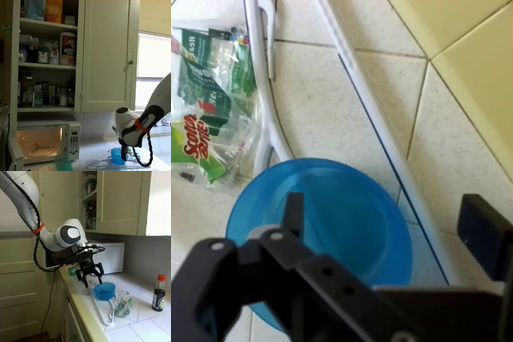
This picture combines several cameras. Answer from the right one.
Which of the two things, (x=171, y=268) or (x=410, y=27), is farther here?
(x=171, y=268)

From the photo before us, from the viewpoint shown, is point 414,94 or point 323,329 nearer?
point 323,329

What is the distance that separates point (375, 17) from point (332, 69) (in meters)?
0.04

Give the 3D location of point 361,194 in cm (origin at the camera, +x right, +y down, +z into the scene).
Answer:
(1.3, 1.6, 23.6)

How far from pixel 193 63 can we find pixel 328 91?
0.10 meters

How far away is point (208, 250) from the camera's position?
106 mm

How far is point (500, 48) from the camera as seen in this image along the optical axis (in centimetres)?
19.8

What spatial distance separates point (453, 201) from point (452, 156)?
0.03m

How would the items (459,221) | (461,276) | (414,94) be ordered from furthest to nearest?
(461,276), (414,94), (459,221)

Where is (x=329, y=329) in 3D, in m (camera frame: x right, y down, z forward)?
(-0.003, 0.037, 0.082)

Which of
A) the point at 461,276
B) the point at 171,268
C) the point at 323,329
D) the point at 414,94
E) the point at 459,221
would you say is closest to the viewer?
the point at 323,329

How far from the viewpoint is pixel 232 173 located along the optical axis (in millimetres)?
267

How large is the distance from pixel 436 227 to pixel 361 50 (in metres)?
0.12

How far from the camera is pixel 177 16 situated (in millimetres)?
257

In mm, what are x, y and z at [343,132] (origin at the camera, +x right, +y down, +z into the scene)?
(1, -26, 239)

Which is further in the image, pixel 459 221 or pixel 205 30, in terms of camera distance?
pixel 205 30

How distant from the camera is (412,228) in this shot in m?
0.24

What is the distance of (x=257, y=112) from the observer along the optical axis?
0.814 ft

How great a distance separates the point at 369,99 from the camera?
22.6 centimetres

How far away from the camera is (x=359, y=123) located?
0.23 metres

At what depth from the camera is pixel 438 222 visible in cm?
23.5

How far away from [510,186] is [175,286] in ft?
0.63

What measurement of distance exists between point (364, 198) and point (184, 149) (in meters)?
0.14
